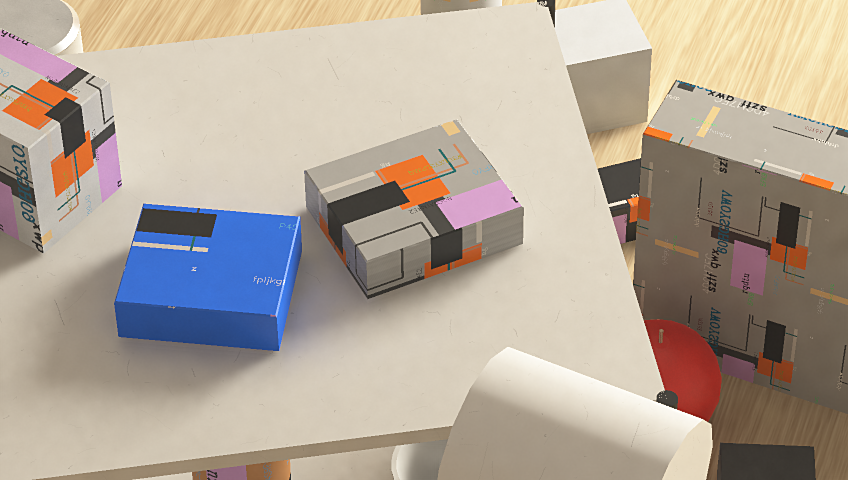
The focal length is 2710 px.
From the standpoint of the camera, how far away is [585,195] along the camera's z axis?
1.44 meters

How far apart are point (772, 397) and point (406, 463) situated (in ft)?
0.91

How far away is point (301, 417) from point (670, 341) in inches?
16.86

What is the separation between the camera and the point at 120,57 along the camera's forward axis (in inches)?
59.83

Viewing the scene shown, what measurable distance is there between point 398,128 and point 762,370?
0.39 meters

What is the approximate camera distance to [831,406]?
1.75m

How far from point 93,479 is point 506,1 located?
0.83 meters

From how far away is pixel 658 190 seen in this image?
169.2 cm

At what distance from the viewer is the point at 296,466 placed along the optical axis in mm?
1712

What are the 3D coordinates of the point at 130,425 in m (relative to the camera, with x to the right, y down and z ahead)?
(-0.143, 0.091, 1.324)

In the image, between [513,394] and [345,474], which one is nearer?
[513,394]

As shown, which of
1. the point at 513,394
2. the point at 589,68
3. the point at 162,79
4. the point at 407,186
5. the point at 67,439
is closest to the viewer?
the point at 513,394

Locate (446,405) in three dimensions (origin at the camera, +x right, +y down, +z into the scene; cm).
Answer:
(1.1, 8.1, 133.1)

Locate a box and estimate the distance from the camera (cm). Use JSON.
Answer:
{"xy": [413, 208], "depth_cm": 139.1}

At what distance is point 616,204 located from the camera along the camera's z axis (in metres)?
1.84

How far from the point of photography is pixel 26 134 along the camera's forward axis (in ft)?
4.47

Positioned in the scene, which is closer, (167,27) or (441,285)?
(441,285)

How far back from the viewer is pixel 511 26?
60.45 inches
